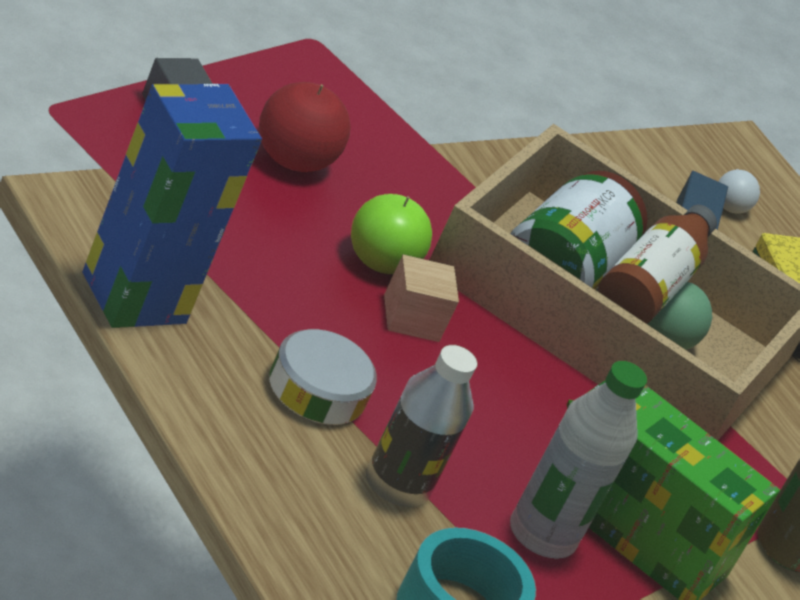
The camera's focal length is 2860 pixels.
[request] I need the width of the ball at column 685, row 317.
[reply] About 0.05 m.
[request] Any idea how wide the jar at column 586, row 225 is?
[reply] About 0.08 m.
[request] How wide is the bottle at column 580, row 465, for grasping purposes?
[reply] About 0.06 m.
